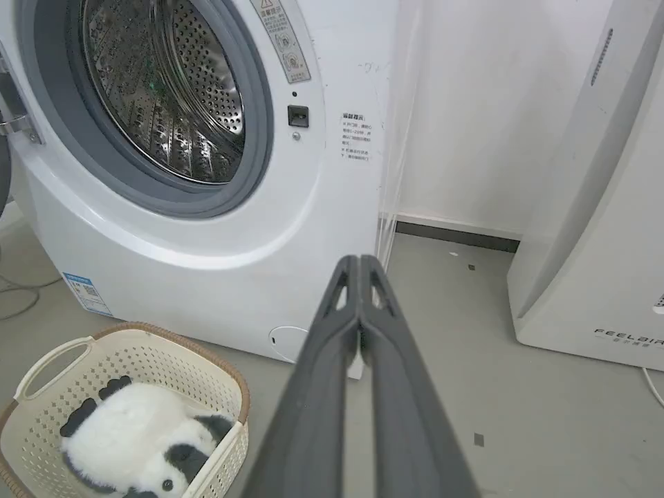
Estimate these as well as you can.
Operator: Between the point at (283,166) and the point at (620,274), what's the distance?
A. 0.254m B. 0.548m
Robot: B
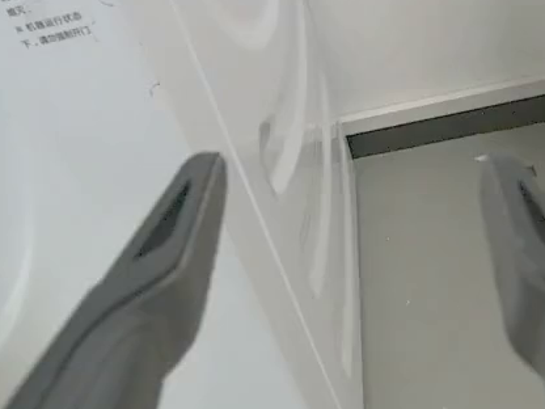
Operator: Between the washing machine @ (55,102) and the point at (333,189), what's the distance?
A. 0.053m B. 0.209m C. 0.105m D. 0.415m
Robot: D
